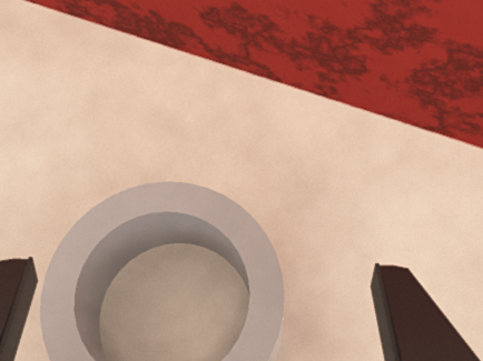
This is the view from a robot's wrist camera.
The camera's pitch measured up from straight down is 22 deg.
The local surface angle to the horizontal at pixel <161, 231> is 90 deg.
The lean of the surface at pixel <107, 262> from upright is 0 deg.
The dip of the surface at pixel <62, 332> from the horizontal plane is 0 deg.
